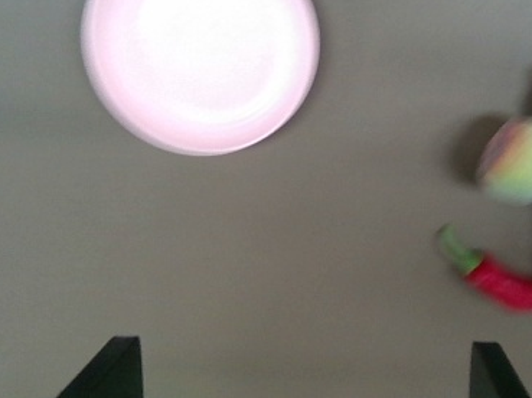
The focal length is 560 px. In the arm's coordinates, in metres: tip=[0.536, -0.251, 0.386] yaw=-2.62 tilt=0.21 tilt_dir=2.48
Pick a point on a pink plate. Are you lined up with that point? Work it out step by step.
Pink plate: pixel (201, 25)
Going straight down, the gripper lands at: (297, 112)
Gap right in the picture ~ -0.083 m
Gap up in the picture ~ 0.085 m
Picture right, in the arm's axes = (cos(yaw), sin(yaw)) = (cos(-2.62), sin(-2.62)) = (-0.867, -0.498)
Picture up, in the arm's axes = (-sin(yaw), cos(yaw)) = (0.498, -0.867)
Move = gap right * picture right + gap up * picture up = -0.083 * (-0.867, -0.498) + 0.085 * (0.498, -0.867) = (0.114, -0.032) m
Goal = tip + move = (0.536, -0.251) + (0.114, -0.032) = (0.650, -0.283) m
Length of the move = sqrt(0.114**2 + (-0.032)**2) = 0.118 m
Lined up (within 0.02 m)? 0.118 >= 0.02, so no
